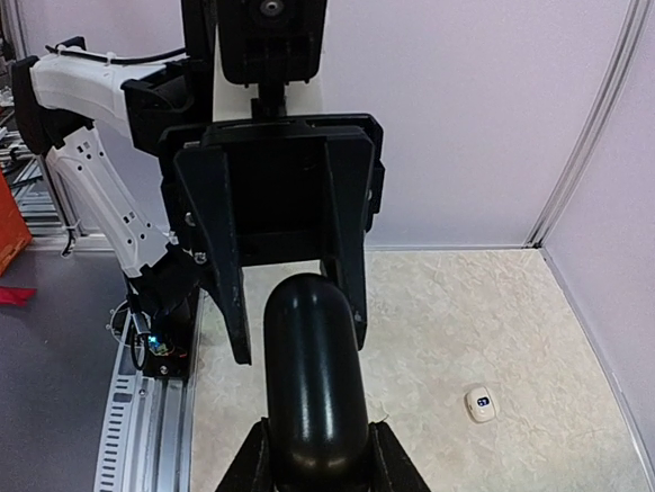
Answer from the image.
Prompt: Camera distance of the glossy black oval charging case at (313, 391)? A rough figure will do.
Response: 8 centimetres

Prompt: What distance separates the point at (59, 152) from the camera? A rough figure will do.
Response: 36 centimetres

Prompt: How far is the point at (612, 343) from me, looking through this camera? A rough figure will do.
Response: 58 centimetres

